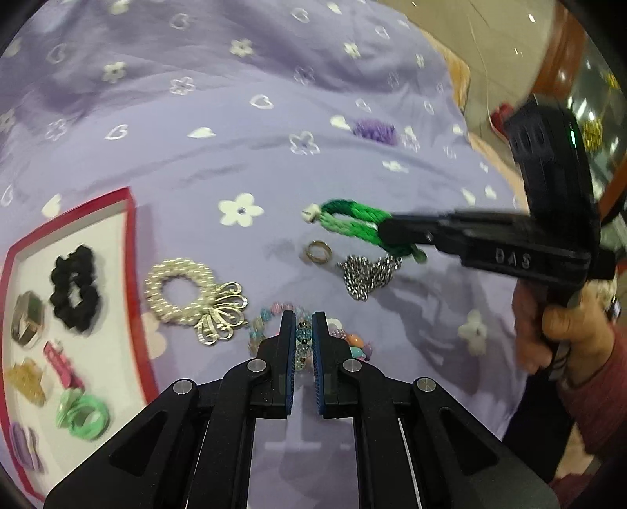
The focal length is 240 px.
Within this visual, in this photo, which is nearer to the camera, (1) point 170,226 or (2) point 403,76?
(1) point 170,226

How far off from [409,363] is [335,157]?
0.858 feet

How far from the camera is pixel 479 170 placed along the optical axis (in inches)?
19.91

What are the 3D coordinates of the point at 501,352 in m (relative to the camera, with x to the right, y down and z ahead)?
(0.201, 0.096, 0.169)

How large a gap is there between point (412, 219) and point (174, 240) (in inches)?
7.62

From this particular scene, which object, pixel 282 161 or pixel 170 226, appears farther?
pixel 282 161

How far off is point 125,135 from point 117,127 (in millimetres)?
35

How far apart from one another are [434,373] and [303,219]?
181mm

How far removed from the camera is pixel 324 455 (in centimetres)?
11.3

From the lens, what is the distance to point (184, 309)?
155 mm

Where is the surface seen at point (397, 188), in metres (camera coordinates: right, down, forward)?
(0.126, -0.092, 0.294)

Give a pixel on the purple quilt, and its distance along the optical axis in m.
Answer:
[235,157], 0.264 m

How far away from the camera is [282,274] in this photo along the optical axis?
0.196 metres

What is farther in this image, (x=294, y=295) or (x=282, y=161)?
(x=282, y=161)

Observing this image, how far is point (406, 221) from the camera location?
0.146 metres

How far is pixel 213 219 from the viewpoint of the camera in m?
0.216

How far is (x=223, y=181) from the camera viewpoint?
0.243 meters

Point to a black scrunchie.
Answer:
[75, 292]

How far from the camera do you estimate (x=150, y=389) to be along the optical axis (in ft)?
0.362
